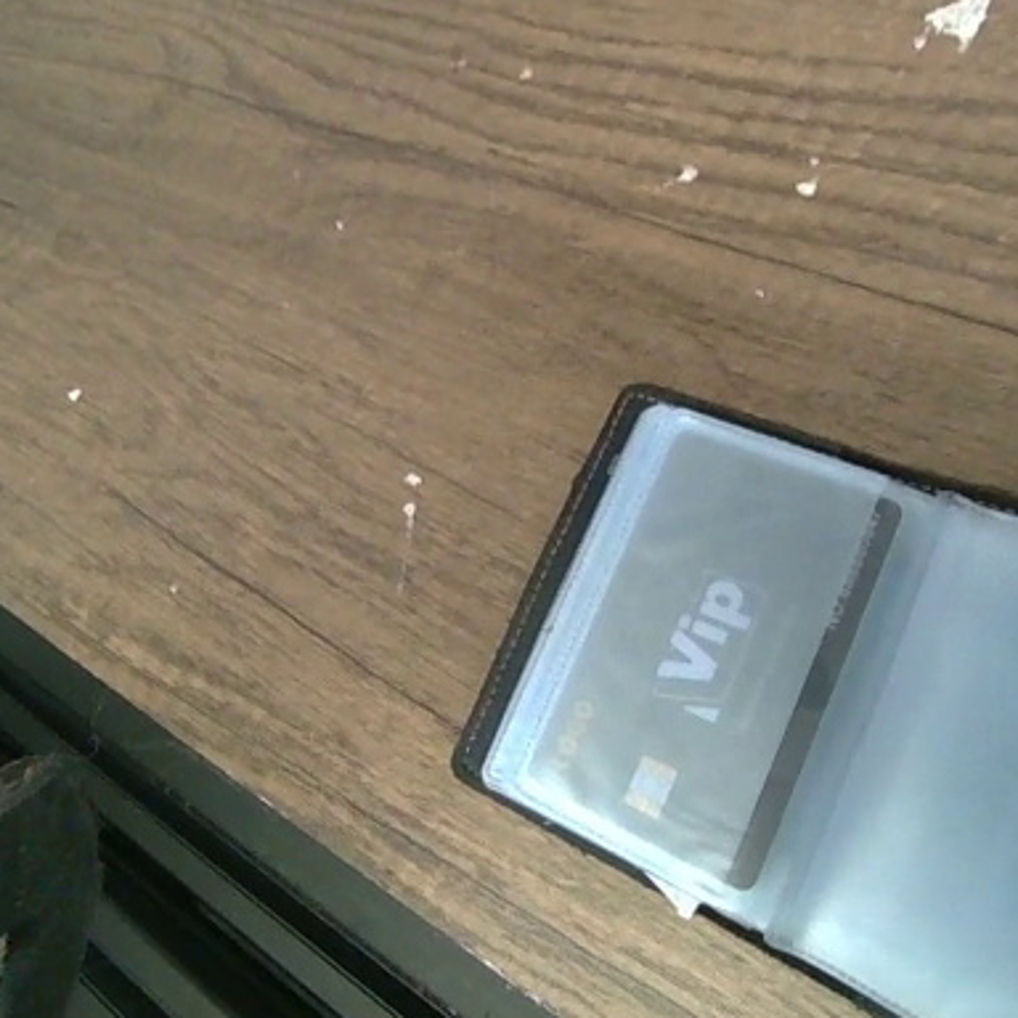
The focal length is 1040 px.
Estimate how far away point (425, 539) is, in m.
0.27
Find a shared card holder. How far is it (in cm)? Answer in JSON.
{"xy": [809, 679], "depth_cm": 21.2}
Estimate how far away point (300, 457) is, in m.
0.30
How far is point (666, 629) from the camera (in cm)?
22.7
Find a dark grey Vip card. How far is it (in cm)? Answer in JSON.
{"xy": [714, 642], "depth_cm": 22.2}
